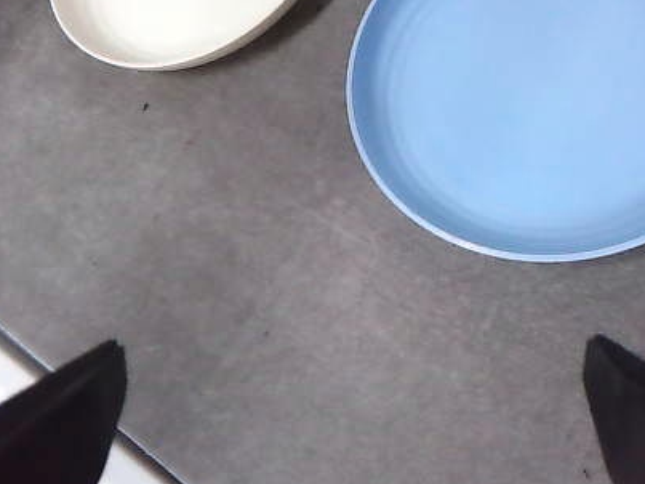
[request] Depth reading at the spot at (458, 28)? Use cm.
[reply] 37.5 centimeters
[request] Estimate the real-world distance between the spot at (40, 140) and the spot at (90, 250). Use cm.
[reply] 9.1 centimeters
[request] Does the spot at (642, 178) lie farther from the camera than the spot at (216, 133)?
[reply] no
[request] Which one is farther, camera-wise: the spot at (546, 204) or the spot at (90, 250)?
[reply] the spot at (90, 250)
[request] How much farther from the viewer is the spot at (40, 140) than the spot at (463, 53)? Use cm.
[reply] 9.3 centimeters
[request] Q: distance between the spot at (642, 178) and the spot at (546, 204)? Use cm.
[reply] 4.4 centimeters
